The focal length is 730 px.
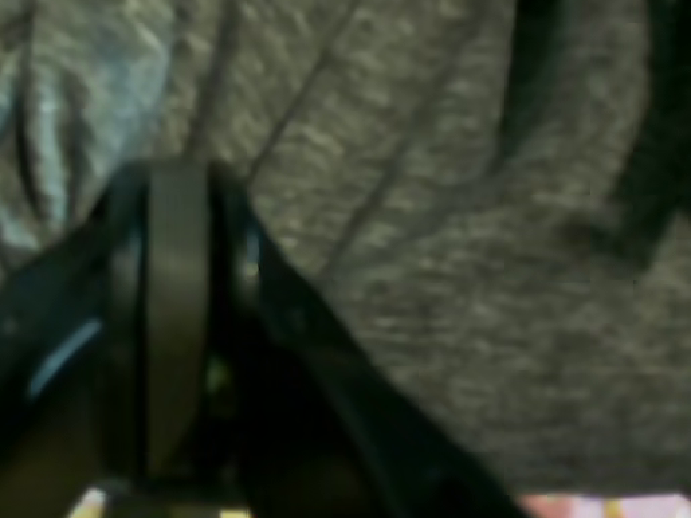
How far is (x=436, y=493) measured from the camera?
0.067 m

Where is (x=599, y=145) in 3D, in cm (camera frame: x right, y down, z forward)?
(5.0, -2.3, 16.5)

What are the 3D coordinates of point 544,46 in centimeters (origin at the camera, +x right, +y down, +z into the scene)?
(4.1, -4.6, 17.0)

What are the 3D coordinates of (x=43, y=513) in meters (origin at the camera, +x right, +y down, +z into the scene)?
(-0.035, 0.030, 0.080)

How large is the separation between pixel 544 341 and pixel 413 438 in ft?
0.258

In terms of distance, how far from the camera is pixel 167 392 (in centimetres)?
9.5

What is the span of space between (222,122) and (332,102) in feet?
0.082

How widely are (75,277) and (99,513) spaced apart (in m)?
0.043

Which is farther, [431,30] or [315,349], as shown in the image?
[431,30]

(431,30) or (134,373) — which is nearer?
(134,373)

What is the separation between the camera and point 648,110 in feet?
0.570

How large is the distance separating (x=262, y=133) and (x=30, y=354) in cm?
7.1

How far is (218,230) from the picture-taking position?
0.099 m

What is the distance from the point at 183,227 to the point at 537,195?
8.3 centimetres

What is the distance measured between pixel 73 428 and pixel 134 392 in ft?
0.040

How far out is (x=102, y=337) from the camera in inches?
3.38

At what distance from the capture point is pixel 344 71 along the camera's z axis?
146mm

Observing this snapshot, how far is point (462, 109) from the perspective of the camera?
6.23 inches

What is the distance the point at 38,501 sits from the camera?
0.078m

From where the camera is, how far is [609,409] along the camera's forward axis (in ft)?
0.488
